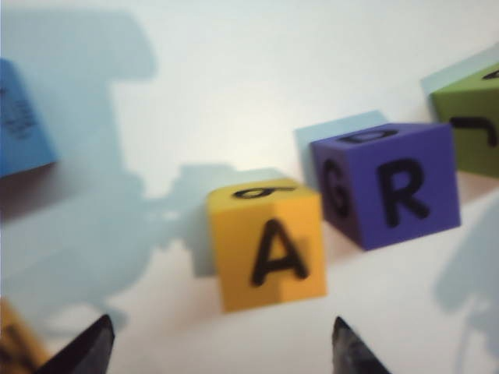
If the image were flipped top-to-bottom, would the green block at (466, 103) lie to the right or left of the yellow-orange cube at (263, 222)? Right.
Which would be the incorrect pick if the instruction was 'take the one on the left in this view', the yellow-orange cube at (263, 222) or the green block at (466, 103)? The green block.
